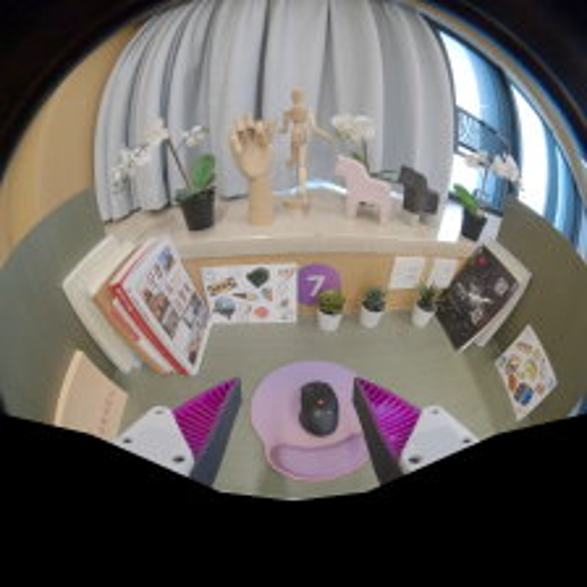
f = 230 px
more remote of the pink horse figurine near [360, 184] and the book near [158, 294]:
the pink horse figurine
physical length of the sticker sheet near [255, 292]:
21.5 cm
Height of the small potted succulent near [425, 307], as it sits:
10.6 cm
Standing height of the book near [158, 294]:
24.1 cm
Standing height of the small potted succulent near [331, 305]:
9.5 cm
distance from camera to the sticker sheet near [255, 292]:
51.6 cm
